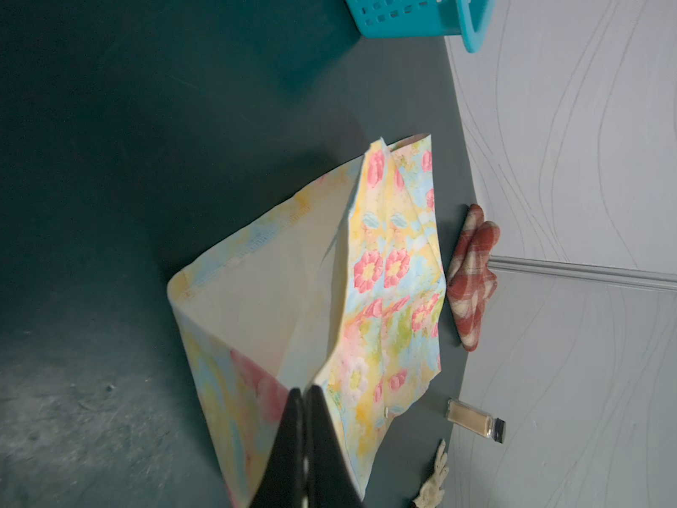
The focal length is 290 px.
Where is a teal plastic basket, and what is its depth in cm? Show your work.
Position in the image: (384, 18)
Endpoints: (357, 26), (487, 26)
Span in pixels = 487 - 357 = 130 px
Real span ≈ 11.2 cm
Distance from the camera = focal length × real span / span in pixels = 290 × 11.2 / 130 = 25.0 cm
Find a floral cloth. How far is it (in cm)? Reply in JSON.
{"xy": [381, 365], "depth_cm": 31.0}
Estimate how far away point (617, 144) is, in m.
0.49
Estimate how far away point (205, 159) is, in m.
0.18
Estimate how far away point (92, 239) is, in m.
0.14
